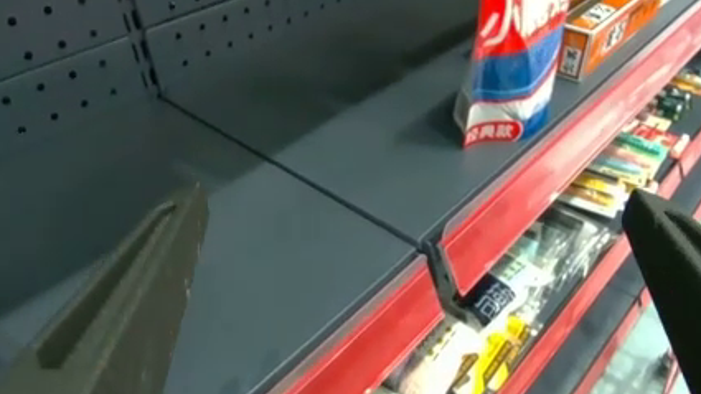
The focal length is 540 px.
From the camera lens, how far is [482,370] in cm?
69.3

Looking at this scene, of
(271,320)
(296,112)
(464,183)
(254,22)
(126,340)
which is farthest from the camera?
(254,22)

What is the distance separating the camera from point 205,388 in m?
0.265

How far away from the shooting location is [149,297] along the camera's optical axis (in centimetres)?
10.0

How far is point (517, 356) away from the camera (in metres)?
0.716

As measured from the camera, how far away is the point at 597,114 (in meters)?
0.454

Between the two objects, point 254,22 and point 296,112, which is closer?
point 296,112

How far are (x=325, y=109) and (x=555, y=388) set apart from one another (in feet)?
3.058

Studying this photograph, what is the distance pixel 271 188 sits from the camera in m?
0.384

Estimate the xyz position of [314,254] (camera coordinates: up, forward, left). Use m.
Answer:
(-0.036, 0.329, 0.021)

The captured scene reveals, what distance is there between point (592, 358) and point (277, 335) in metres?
1.101

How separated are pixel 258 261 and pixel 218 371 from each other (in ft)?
0.250

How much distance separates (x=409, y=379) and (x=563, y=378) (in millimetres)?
624

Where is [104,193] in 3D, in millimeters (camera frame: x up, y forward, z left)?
(1, 395, 172)

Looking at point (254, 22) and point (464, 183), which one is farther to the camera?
point (254, 22)

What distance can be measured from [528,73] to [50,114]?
377mm

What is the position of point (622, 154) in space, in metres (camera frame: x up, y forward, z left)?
(0.083, 1.042, -0.534)

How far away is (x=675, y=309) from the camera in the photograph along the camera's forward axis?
105 mm

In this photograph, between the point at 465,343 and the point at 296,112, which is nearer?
the point at 296,112

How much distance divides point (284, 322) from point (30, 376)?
0.216 metres

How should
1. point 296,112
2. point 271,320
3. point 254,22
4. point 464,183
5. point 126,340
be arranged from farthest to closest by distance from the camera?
point 254,22 → point 296,112 → point 464,183 → point 271,320 → point 126,340

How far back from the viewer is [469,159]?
39.2cm

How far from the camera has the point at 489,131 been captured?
0.400 metres
